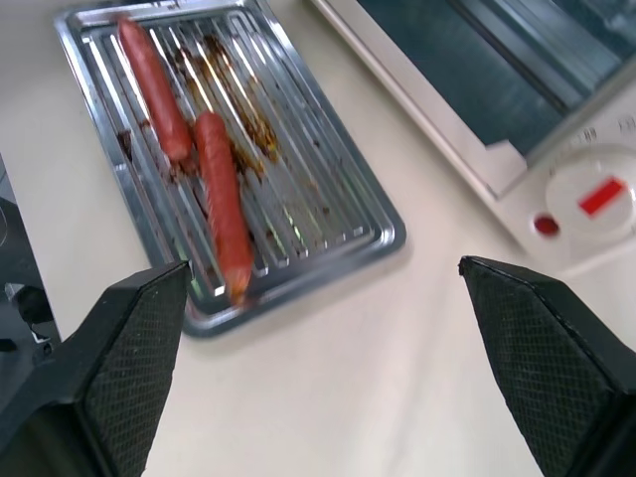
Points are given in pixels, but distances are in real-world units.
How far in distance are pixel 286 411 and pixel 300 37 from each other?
0.931ft

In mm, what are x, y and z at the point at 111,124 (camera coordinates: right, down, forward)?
(-120, -68, 232)

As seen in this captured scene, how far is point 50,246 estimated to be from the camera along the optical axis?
0.210 meters

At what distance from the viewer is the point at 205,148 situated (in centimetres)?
22.6

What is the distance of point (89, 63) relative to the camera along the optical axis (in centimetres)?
24.7

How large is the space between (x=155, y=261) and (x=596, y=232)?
0.713 ft

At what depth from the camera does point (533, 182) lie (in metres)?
0.213

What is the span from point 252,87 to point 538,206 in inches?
7.72

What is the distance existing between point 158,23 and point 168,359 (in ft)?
0.888

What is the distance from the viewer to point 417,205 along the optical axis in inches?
10.27

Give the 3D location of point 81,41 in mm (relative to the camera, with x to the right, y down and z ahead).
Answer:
(-151, -129, 253)

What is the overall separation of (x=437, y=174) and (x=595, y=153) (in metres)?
0.103

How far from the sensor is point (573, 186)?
18.9 cm

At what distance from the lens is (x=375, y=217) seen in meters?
0.245

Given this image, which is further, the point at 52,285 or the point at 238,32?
the point at 238,32

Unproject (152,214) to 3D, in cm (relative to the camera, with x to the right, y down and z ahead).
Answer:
(-8.8, -1.3, 21.4)

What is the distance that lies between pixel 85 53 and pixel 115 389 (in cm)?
26.3

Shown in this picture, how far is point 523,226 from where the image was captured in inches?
9.06

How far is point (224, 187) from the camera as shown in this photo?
21.7cm
